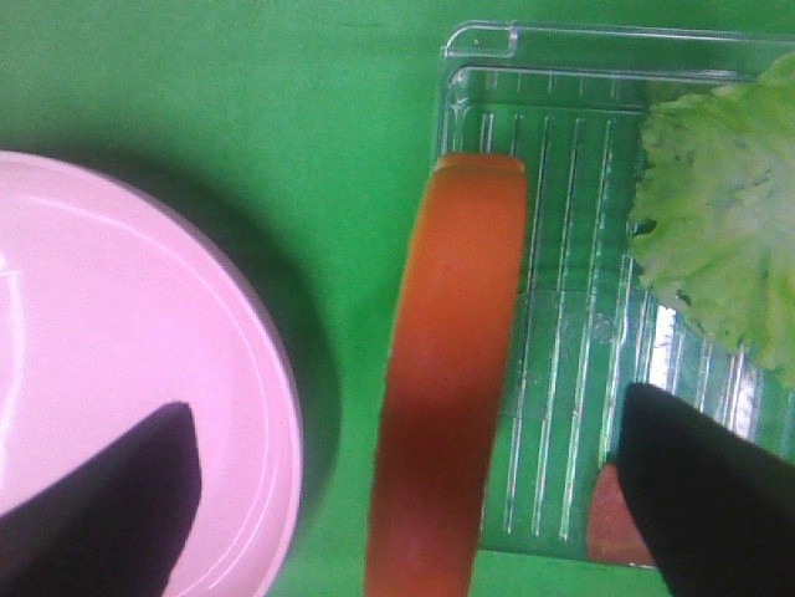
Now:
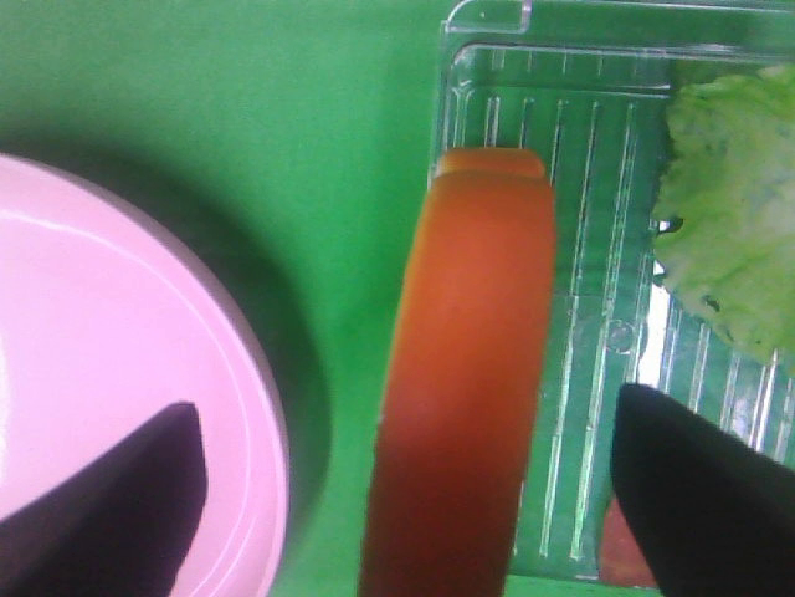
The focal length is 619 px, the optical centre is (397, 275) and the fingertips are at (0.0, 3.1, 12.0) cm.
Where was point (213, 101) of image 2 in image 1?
[239, 115]
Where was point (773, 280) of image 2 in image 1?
[737, 276]
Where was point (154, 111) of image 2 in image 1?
[186, 123]
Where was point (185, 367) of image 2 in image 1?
[209, 353]
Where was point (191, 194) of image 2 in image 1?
[218, 198]
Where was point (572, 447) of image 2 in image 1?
[560, 430]
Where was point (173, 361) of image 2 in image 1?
[198, 348]
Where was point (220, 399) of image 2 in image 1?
[240, 383]
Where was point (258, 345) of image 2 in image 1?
[277, 332]
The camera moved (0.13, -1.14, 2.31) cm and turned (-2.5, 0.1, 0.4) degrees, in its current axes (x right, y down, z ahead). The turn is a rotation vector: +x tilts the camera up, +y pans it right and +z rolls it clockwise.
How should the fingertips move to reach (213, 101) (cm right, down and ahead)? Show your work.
In image 1: (239, 115)
Lens distortion: small
Corrected for the turn = (239, 115) rotated by (2.5, -0.1, -0.4) degrees = (235, 87)
Parallax in x = 235 - 213 = 22 px
Pixels from centre = 235 - 397 = -162 px
Depth = (focal length · move right - pixels from centre · move ahead) / parallax = (619 · 0.13 - (-162) · 2.31) / 22 = (80.47 - (-374.22)) / 22 = 454.69 / 22 = 20.7 cm
Right of the camera = (x - centre x) · depth / focal length = (213 - 397) · 20.7 / 619 = -6.2 cm
Down from the camera = (y - centre y) · depth / focal length = (101 - 275) · 20.7 / 619 = -5.8 cm
Offset = (right, down, depth) - fingertips = (-6.2, -5.8, 20.7) - (0.0, 3.1, 12.0) = (-6.2, -8.9, 8.7) cm
Is that point where the fingertips would close? no
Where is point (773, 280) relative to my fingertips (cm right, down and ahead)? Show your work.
In image 1: (737, 276)
Lens distortion: small
Corrected for the turn = (737, 276) rotated by (2.5, -0.1, -0.4) degrees = (736, 247)
Parallax in x = 736 - 773 = -37 px
Pixels from centre = 736 - 397 = 339 px
Depth = (focal length · move right - pixels from centre · move ahead) / parallax = (619 · 0.13 - 339 · 2.31) / (-37) = (80.47 - 783.09) / (-37) = -702.62 / (-37) = 19.0 cm
Right of the camera = (x - centre x) · depth / focal length = (773 - 397) · 19.0 / 619 = 11.5 cm
Down from the camera = (y - centre y) · depth / focal length = (280 - 275) · 19.0 / 619 = 0.2 cm
Offset = (right, down, depth) - fingertips = (11.5, 0.2, 19.0) - (0.0, 3.1, 12.0) = (11.5, -2.9, 7.0) cm
Is that point where the fingertips would close? no
